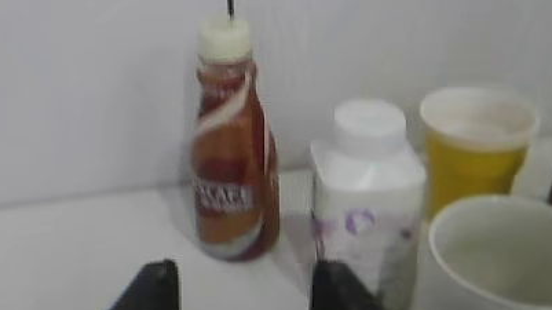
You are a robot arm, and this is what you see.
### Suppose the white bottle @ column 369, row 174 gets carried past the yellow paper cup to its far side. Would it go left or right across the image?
right

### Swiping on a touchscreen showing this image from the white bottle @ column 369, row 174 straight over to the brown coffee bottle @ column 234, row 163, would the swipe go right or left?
left

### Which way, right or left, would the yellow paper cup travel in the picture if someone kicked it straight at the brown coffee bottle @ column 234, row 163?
left

